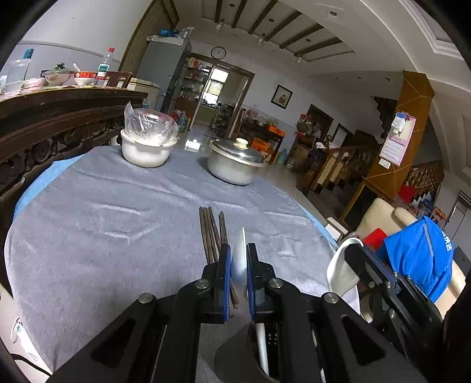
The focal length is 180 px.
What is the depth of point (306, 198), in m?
3.08
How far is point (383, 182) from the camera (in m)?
1.64
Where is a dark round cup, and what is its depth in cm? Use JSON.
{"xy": [235, 356], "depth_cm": 15.9}
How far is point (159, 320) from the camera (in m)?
0.06
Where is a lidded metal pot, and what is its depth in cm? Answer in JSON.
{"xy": [235, 165], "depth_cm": 56.5}
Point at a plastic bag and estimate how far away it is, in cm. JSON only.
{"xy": [147, 128], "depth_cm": 41.2}
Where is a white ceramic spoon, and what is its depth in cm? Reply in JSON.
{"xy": [240, 259], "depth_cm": 11.4}
